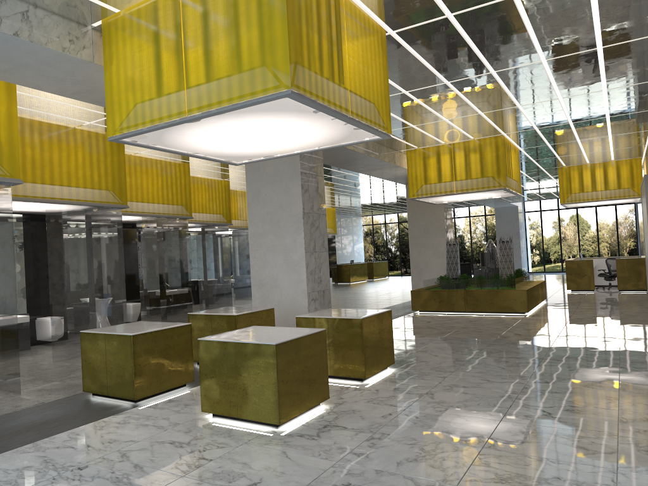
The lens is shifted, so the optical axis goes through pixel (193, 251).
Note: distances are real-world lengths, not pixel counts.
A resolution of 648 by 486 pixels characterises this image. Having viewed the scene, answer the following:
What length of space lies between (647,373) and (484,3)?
6747 millimetres

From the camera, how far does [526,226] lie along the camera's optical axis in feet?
148

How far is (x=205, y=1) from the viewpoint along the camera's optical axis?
687 centimetres

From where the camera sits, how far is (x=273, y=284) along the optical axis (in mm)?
13954

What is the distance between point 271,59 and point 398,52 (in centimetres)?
478

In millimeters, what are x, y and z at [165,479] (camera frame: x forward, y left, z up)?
(5644, 294, -2391)

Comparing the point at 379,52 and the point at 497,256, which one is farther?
the point at 497,256

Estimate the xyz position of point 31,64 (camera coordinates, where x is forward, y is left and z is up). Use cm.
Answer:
(818, 243, 282)

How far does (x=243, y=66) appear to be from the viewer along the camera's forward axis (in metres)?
6.53

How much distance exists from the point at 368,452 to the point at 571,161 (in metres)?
23.8

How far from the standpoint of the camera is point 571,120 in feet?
53.1

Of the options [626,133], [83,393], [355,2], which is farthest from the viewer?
[626,133]

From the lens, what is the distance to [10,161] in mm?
9815

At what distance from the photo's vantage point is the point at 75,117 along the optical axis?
42.9ft

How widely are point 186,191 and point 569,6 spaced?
13.0 m

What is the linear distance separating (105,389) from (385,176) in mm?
16737

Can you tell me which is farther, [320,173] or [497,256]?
[497,256]

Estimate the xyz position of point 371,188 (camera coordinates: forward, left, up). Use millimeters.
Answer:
(30168, -9977, 3517)

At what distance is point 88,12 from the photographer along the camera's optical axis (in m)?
7.74

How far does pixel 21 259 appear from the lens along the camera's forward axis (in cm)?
1510

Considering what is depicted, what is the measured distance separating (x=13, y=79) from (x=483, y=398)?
8.82 metres

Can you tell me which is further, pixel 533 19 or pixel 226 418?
pixel 533 19

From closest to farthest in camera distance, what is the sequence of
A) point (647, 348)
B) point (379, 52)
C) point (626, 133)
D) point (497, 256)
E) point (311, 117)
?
point (311, 117), point (379, 52), point (647, 348), point (626, 133), point (497, 256)
